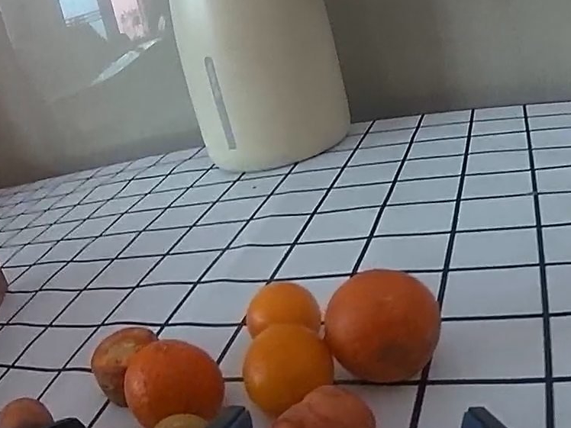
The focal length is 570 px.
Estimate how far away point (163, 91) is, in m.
0.60
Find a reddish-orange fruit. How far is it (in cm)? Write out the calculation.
Pixel: (381, 319)
Opposite edges: (324, 326), (440, 326)
Span in pixels = 440 − 324 = 116 px
Actual span ≈ 4.1 cm
Distance = focal length × actual span / span in pixels = 570 × 4.1 / 116 = 20.1 cm
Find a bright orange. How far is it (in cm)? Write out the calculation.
Pixel: (288, 360)
Opposite edges: (245, 388), (322, 341)
Span in pixels = √((322 − 245)² + (388 − 341)²) = 90 px
Actual span ≈ 3.3 cm
Distance = focal length × actual span / span in pixels = 570 × 3.3 / 90 = 20.9 cm
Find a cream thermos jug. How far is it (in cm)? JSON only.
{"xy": [250, 23], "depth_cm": 40.5}
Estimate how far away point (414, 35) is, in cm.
50.5
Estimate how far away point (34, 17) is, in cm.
58.1
